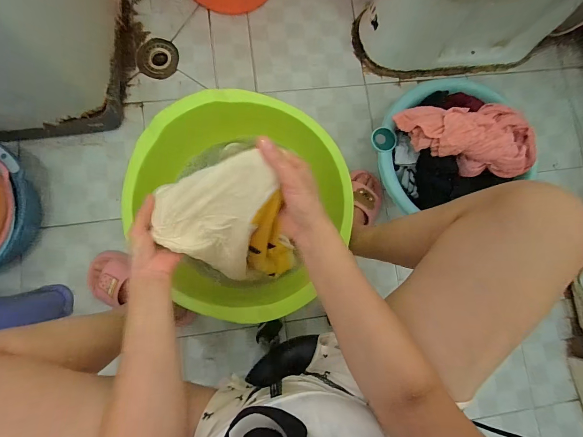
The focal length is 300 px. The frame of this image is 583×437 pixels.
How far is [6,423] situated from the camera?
0.30 metres

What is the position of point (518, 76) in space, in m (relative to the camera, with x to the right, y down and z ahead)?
(0.625, -0.392, 0.818)

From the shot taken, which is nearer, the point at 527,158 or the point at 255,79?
the point at 527,158

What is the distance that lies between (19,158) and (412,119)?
86.7cm

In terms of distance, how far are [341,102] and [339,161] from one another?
262mm

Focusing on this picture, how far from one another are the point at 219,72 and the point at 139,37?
0.684 feet

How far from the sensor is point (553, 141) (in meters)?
0.81

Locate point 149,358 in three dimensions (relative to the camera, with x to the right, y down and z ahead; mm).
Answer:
(-170, 168, 357)

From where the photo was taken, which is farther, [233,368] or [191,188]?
[233,368]

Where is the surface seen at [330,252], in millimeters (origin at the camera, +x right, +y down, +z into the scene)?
(46, 39, 346)

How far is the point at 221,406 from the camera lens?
405 mm

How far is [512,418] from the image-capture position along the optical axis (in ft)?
2.53

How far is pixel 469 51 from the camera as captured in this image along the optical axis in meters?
0.76

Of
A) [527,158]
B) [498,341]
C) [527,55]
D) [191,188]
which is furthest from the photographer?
[527,55]

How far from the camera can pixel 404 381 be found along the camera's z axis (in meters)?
0.30

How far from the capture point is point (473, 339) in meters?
0.33

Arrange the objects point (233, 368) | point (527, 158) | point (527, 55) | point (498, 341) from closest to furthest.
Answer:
point (498, 341), point (527, 158), point (233, 368), point (527, 55)

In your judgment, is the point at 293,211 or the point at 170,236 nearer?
the point at 293,211

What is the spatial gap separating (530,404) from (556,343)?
0.17 meters

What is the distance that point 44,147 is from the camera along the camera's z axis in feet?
2.31

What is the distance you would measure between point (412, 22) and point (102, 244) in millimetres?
959

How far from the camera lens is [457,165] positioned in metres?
0.63

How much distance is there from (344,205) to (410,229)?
0.15m
